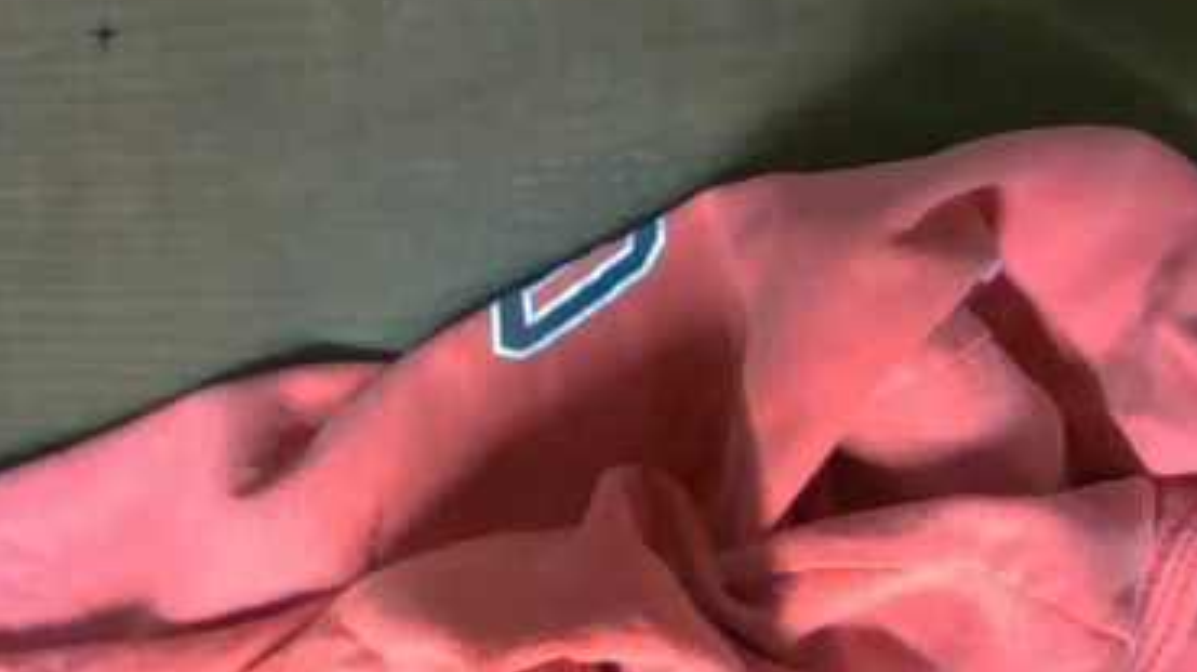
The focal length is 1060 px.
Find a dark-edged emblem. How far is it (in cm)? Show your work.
Position in the image: (572, 293)
Endpoints: (495, 339), (664, 249)
Size in pixels = √((664 − 495)² + (339 − 249)²) = 191 px
True size ≈ 4.1 cm
Depth = focal length × true size ÷ size in pixels = 1060 × 4.1 ÷ 191 = 22.8 cm
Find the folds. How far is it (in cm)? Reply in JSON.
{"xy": [890, 624], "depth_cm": 18.5}
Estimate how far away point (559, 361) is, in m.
0.225
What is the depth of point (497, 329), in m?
0.225
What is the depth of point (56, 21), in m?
0.244
